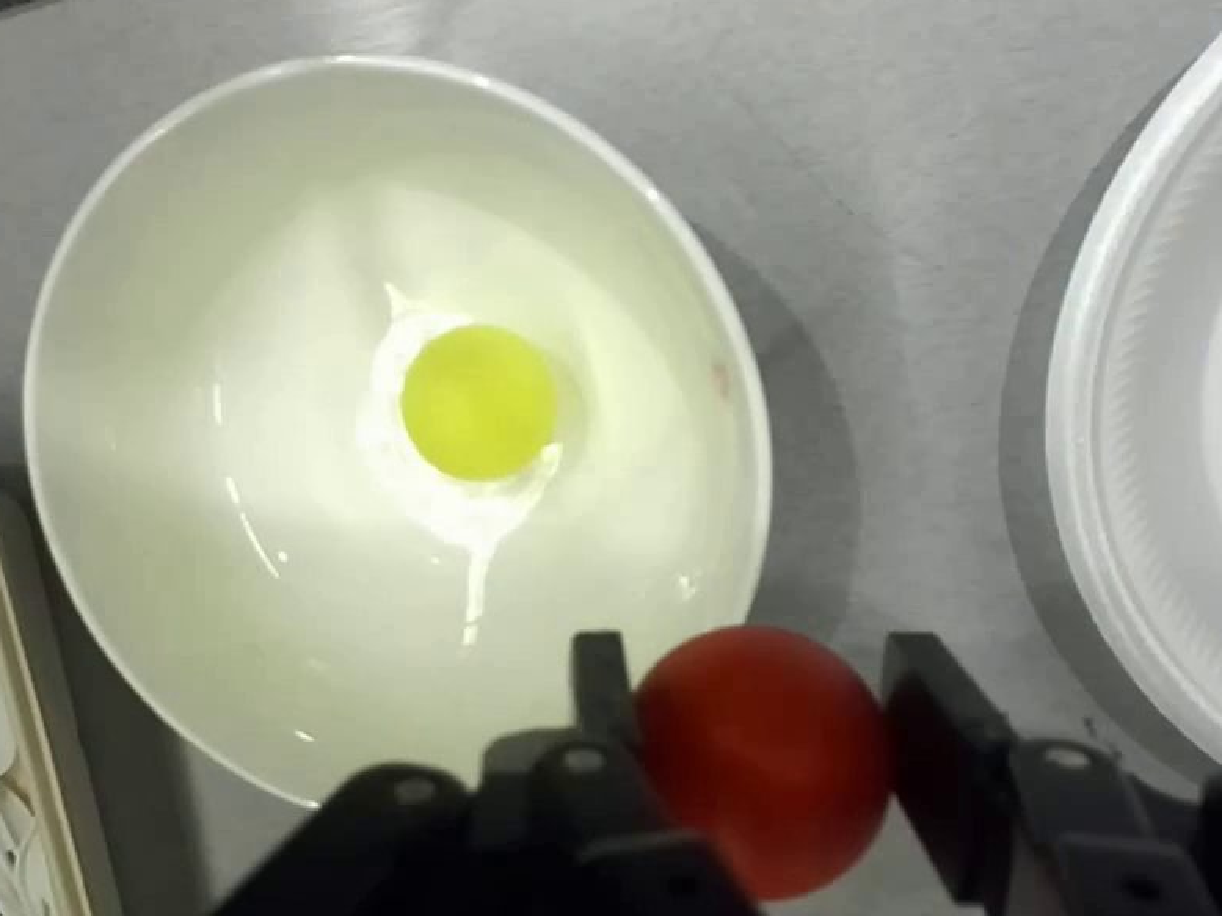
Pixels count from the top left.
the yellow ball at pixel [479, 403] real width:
0.04 m
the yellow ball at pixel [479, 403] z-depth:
0.29 m
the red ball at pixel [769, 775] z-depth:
0.15 m
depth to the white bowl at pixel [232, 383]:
0.32 m
